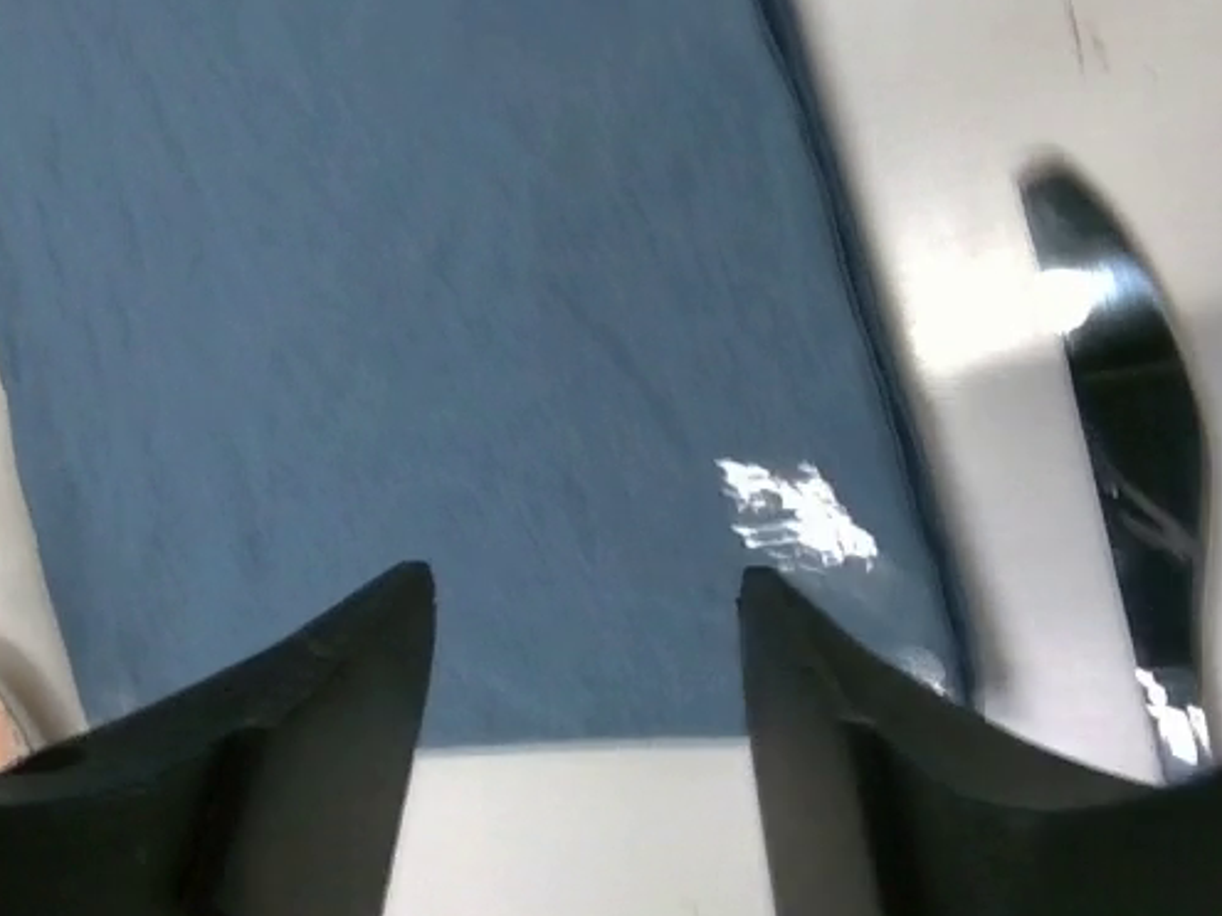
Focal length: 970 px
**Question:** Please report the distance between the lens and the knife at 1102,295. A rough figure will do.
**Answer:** ~191 millimetres

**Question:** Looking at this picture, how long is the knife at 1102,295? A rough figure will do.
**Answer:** ~105 millimetres

